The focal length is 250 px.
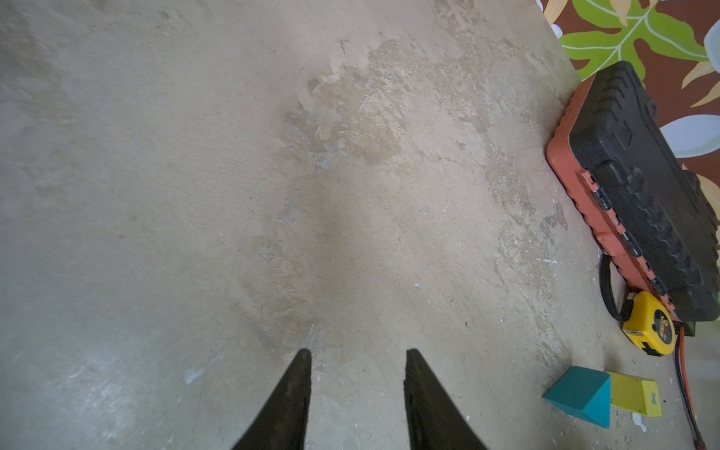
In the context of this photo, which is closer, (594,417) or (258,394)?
(258,394)

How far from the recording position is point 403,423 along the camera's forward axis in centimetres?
16.1

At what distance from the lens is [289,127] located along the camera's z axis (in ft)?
0.546

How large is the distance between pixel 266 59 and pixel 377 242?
13.8 cm

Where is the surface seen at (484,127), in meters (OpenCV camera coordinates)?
(0.129, -0.091, 0.259)

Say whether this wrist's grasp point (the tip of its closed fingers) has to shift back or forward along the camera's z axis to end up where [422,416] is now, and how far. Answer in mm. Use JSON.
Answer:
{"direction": "back", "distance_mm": 21}

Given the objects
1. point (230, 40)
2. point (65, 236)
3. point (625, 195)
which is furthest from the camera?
point (625, 195)

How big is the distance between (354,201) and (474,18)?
273mm

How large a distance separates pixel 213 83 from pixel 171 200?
0.071 metres

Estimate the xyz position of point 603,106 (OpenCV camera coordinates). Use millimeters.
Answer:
(264, -117, 272)

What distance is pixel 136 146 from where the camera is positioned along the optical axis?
0.421 ft

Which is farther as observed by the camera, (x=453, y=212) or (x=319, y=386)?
(x=453, y=212)

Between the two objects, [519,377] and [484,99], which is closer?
[519,377]

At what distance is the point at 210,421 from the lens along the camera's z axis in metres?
0.120

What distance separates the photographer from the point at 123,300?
115mm

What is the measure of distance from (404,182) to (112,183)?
173mm

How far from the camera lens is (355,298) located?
0.163 meters

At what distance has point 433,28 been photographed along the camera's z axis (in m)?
0.255

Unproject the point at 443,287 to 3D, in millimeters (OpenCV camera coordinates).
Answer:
(66, 48, 196)

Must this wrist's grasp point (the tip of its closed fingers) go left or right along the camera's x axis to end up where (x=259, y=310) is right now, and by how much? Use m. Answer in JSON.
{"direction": "left", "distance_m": 0.053}

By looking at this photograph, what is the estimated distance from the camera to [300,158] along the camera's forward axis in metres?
0.165

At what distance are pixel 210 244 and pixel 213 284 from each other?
0.020 meters

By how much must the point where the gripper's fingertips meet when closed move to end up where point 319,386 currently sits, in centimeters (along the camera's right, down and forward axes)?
(-2.1, 3.7, 4.9)

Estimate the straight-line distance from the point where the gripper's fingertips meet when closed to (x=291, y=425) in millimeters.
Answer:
32

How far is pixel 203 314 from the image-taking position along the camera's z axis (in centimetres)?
12.7

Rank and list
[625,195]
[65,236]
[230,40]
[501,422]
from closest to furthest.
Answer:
[65,236] → [230,40] → [501,422] → [625,195]

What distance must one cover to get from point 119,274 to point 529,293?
30.1 cm
